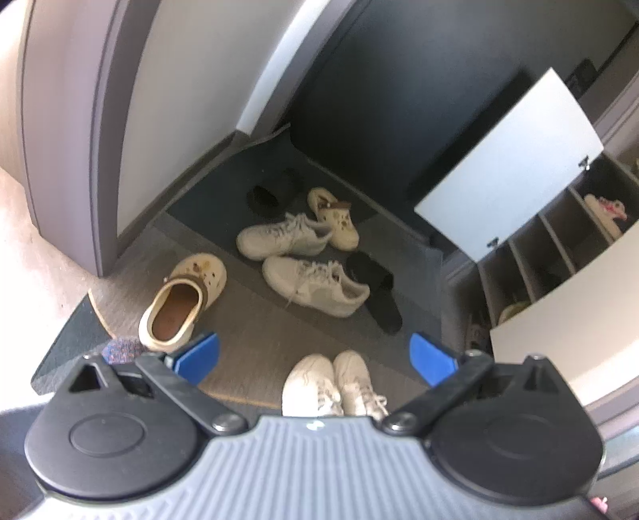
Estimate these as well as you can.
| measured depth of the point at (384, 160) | 114.5 cm. |
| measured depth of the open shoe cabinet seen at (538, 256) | 101.2 cm. |
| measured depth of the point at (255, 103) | 88.7 cm. |
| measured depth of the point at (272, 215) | 87.1 cm. |
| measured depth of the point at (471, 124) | 95.2 cm. |
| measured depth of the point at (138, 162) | 44.9 cm. |
